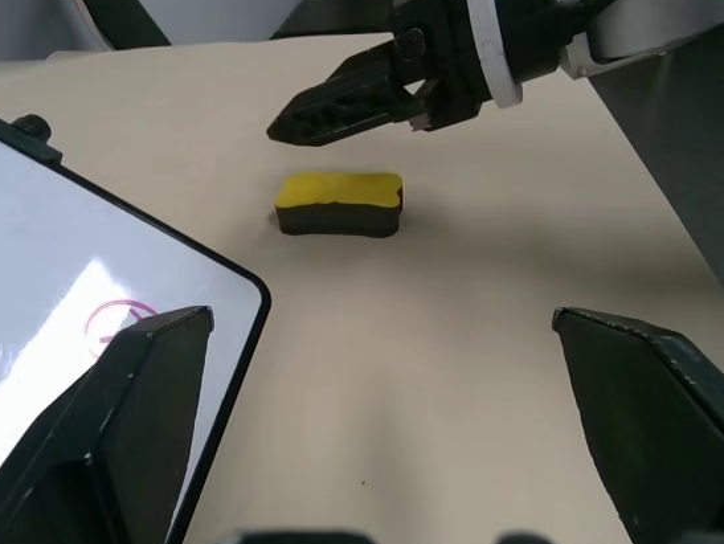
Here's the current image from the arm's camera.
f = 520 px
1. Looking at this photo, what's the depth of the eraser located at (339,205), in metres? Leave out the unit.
0.292
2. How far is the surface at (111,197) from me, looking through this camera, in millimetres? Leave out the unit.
204
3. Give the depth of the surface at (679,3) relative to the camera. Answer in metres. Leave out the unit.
0.197
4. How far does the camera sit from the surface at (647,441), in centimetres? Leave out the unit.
7.4
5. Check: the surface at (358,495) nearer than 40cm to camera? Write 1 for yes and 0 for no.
1
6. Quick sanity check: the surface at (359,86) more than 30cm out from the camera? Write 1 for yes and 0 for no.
0
